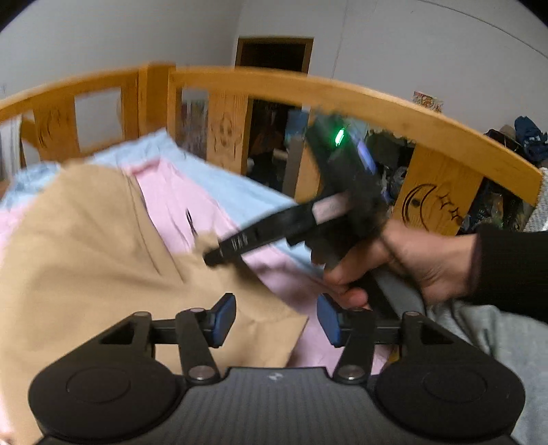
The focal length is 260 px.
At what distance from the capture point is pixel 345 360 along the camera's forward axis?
0.065 metres

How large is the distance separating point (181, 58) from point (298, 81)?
2.325 m

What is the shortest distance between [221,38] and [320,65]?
3.834 feet

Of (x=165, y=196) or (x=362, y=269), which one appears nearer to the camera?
(x=362, y=269)

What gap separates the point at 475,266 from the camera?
156 mm

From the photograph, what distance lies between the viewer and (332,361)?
197 mm

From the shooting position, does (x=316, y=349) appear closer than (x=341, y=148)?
No

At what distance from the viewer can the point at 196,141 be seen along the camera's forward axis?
61.6 cm

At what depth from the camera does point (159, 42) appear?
161.4 cm

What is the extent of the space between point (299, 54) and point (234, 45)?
2.857ft

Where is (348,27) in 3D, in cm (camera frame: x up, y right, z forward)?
(193.8, 64.7, 169.3)

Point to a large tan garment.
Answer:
(86, 267)

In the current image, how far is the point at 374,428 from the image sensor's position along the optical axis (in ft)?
0.129

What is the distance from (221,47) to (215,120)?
254.0 cm

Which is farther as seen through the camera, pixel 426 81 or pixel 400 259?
pixel 426 81

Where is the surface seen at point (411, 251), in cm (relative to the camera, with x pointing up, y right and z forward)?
(-1.1, 9.9, 17.2)

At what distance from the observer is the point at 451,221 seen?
1.224ft

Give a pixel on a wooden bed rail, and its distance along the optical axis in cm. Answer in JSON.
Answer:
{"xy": [308, 89], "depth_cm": 38.8}

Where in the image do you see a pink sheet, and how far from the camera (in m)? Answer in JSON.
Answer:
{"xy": [171, 202], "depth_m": 0.381}

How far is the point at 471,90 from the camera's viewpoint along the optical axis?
1.431 meters
